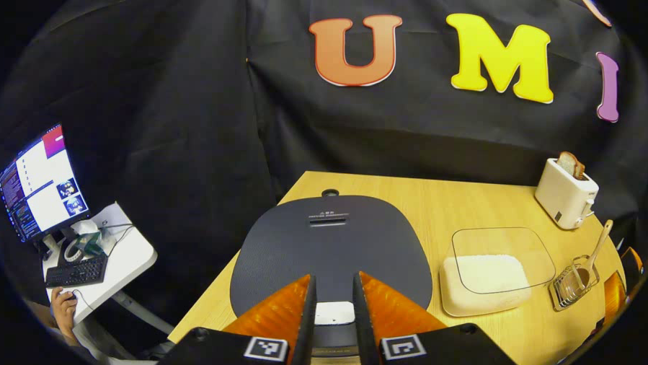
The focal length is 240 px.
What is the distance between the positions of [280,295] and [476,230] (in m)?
0.336

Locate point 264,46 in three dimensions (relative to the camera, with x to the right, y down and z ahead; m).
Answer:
(-0.227, -0.566, 0.687)

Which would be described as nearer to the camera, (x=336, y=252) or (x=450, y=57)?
(x=336, y=252)

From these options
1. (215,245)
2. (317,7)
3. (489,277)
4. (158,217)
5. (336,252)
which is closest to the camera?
(336,252)

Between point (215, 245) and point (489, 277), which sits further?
point (215, 245)

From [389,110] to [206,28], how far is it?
0.744m

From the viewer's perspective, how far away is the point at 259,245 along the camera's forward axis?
0.788 feet

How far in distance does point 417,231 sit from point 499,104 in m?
0.467

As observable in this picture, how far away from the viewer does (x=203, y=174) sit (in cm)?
78.1

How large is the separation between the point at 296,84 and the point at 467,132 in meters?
0.579

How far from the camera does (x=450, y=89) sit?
52.6 cm

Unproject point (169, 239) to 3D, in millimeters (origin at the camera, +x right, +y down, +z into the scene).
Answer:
(-625, 259, 741)

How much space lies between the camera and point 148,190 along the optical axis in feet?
2.134

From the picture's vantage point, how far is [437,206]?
559mm

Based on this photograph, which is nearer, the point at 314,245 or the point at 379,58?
the point at 314,245

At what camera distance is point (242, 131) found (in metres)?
0.832

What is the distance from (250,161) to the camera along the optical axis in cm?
89.9

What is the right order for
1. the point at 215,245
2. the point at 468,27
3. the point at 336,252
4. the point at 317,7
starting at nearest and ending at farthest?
the point at 336,252 < the point at 468,27 < the point at 317,7 < the point at 215,245

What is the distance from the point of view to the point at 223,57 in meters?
0.669

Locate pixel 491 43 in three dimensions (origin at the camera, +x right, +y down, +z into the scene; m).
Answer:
(0.445, -0.428, 0.379)

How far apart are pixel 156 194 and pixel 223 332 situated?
0.839 m

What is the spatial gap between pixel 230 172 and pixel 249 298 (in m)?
0.758

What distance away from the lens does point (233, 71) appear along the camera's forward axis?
717 millimetres
